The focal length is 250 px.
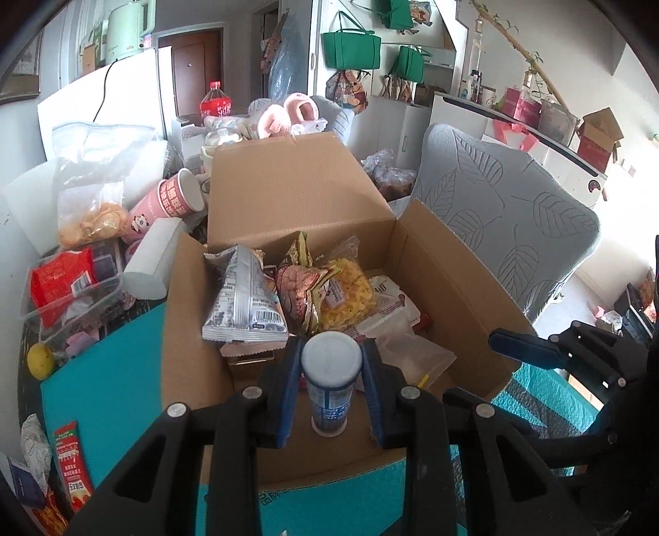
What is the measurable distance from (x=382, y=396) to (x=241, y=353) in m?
0.160

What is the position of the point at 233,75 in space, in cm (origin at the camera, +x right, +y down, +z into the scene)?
(-121.3, -259.9, 228.1)

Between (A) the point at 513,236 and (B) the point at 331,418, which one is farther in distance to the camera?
(A) the point at 513,236

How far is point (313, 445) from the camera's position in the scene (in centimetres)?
19.6

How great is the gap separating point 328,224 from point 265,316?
0.141 meters

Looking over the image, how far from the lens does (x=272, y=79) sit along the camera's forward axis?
1.537 meters

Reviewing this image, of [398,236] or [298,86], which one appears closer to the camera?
[398,236]

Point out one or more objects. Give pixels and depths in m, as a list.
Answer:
- silver packet [243,301]: 0.186 m
- blue tube [332,386]: 0.092 m

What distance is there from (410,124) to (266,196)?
1.801m

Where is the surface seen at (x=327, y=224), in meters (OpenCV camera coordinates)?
(-0.002, -0.062, 0.286)

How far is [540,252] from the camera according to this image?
1.185 ft

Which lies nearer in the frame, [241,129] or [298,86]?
[241,129]

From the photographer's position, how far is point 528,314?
15.37 inches

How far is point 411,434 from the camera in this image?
62mm

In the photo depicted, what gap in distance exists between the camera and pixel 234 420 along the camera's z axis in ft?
0.203

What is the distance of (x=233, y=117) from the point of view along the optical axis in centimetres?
41.5

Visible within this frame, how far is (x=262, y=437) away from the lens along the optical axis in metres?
0.063

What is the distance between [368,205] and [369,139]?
2.067 m
